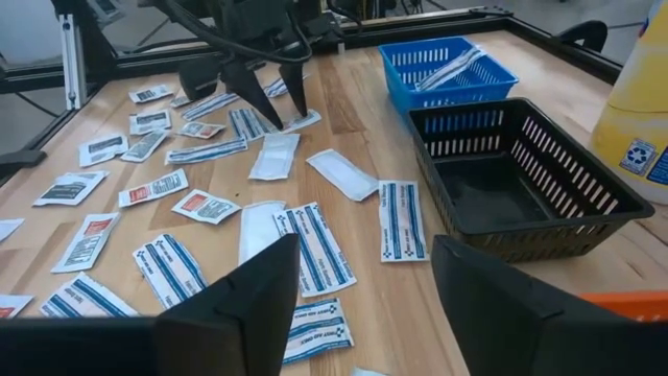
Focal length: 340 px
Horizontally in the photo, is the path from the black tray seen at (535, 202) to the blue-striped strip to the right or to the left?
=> Left.
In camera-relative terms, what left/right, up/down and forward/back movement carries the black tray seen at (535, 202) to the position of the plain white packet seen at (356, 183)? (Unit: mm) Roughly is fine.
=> Left: 142 mm, up: 17 mm, forward: 38 mm.
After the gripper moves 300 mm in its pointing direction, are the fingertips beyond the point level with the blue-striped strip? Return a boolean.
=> True
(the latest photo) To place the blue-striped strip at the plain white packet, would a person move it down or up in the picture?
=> Up.
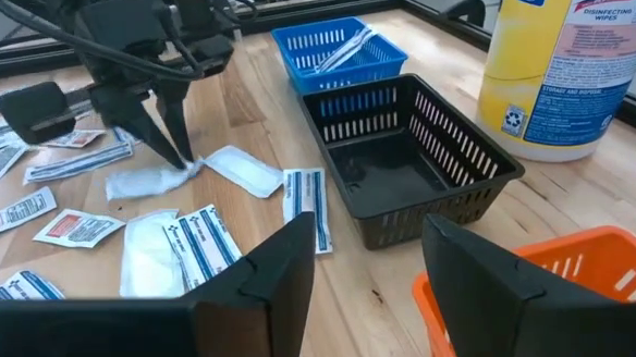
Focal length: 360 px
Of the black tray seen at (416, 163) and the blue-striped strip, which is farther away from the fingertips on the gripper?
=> The black tray.
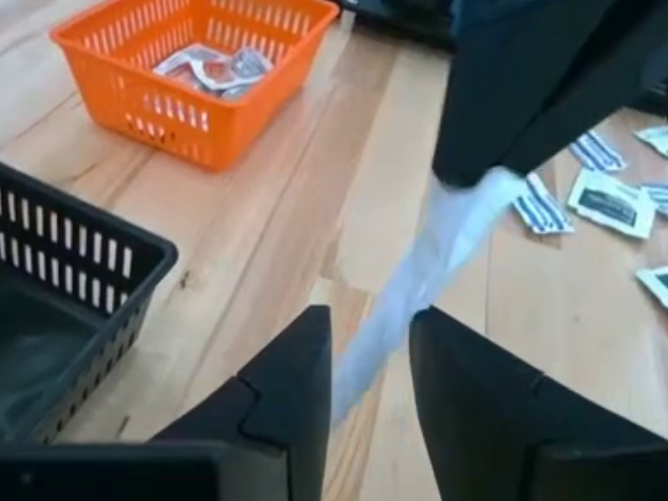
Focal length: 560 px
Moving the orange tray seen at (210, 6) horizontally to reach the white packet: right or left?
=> Right.
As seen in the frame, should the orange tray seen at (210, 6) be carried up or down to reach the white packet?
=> Down.
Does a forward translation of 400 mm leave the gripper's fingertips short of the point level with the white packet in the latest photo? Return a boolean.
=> False
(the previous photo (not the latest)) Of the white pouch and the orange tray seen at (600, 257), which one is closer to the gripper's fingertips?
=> The orange tray.
